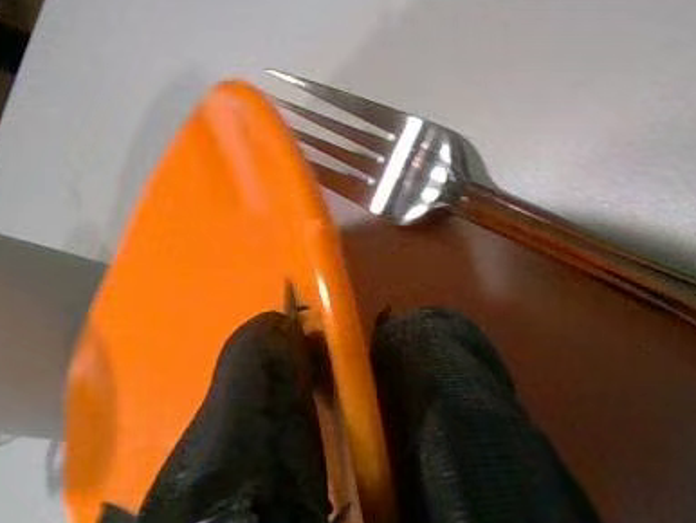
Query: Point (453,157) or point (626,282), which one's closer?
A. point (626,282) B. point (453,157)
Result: A. point (626,282)
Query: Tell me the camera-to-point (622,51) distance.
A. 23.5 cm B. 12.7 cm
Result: B. 12.7 cm
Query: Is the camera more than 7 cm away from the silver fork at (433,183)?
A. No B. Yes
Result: B. Yes
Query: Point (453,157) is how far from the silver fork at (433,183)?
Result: 0.6 cm
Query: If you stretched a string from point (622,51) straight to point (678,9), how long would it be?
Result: 1.0 cm
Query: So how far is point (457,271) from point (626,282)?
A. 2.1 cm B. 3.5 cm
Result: B. 3.5 cm
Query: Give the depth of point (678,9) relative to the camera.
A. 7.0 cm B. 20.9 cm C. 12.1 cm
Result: C. 12.1 cm
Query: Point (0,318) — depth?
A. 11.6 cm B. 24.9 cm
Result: B. 24.9 cm
